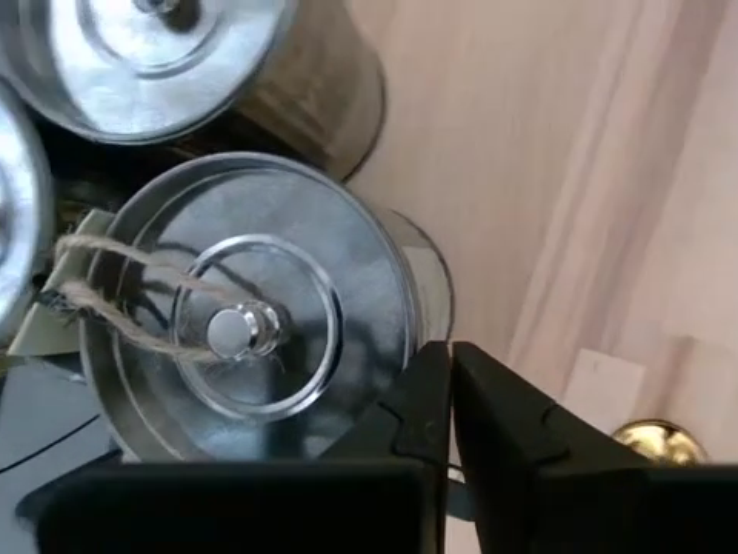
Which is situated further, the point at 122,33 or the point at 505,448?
the point at 122,33

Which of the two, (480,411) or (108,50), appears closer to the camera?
(480,411)

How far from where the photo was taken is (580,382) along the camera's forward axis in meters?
0.31

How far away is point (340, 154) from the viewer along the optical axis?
170 mm

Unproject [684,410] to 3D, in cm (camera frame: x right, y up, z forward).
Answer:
(19.7, -8.3, 29.3)

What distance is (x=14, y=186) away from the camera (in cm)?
12.3

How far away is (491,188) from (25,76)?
137 millimetres

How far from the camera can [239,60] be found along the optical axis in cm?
10.5

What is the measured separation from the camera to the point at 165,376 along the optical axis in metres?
0.13

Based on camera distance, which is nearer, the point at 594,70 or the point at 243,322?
the point at 243,322

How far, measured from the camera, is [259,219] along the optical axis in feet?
0.40

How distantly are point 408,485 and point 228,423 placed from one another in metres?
0.10

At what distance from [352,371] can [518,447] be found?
0.06 m

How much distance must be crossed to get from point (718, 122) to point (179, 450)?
336 millimetres

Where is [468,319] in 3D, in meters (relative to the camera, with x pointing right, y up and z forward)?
(0.037, -0.016, 0.182)

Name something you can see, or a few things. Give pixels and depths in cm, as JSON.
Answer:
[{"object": "silvery holders", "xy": [255, 314], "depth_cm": 11.5}]

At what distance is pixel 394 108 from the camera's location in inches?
7.41

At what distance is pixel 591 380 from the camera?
12.09 inches
